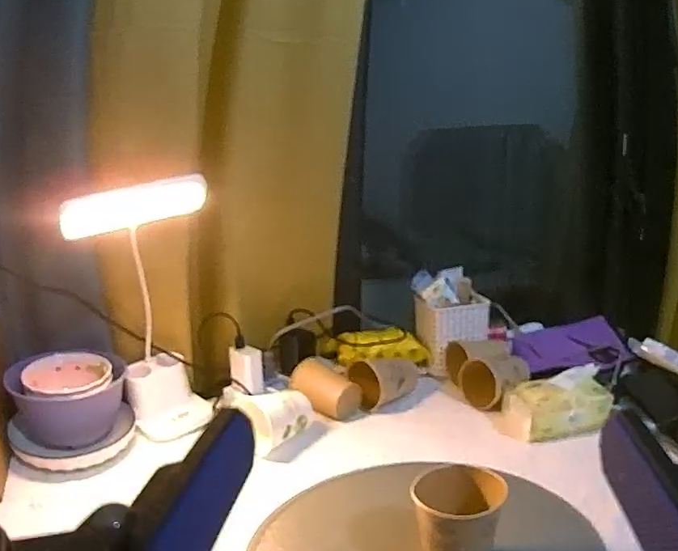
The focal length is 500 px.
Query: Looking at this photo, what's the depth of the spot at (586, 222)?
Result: About 1258 mm
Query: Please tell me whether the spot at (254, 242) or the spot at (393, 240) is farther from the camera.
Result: The spot at (393, 240)
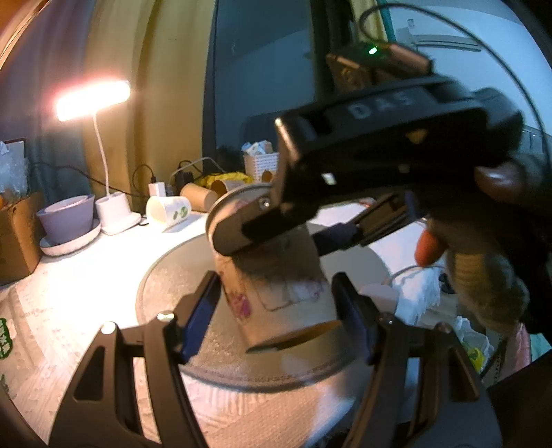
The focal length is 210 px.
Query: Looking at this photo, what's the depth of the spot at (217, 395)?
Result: About 106 mm
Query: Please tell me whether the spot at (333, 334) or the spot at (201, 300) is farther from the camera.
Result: The spot at (333, 334)
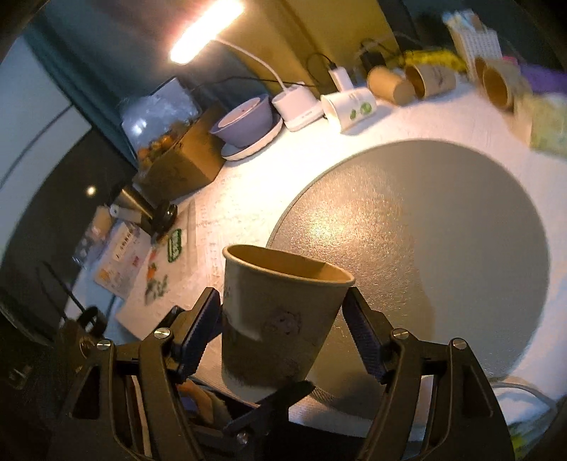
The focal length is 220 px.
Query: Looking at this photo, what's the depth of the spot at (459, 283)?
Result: About 126 mm
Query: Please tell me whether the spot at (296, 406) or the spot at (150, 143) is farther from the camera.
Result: The spot at (150, 143)
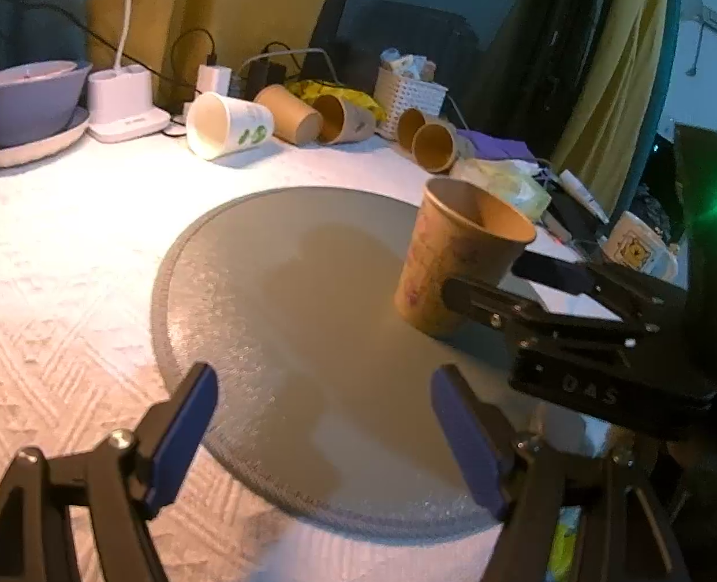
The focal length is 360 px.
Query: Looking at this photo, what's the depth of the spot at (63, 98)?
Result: About 232 mm
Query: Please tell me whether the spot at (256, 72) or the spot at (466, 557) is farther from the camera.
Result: The spot at (256, 72)
